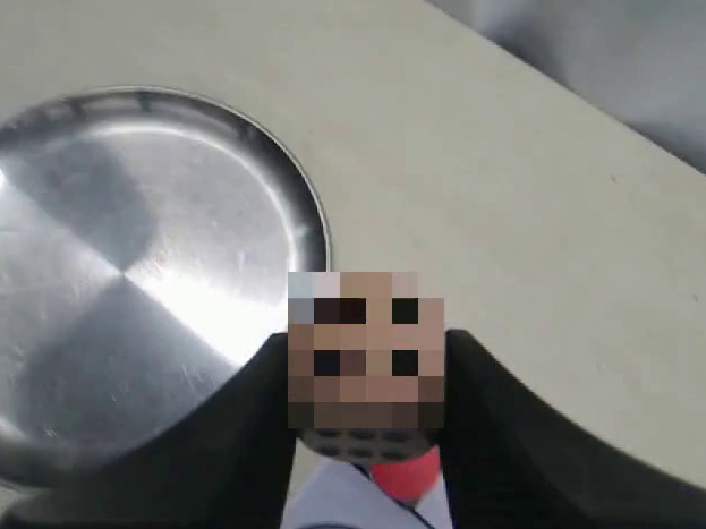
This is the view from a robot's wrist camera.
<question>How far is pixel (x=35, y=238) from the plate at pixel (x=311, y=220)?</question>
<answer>17.4 cm</answer>
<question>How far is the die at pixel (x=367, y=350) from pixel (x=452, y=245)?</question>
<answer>28.1 cm</answer>
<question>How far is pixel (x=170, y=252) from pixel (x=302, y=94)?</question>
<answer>14.7 cm</answer>
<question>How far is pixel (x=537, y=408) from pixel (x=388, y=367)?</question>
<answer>2.8 cm</answer>
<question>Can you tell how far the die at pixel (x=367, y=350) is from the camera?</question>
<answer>10.1 cm</answer>
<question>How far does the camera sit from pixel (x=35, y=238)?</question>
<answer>35.4 cm</answer>
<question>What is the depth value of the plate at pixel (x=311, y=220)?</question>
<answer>36.0 cm</answer>
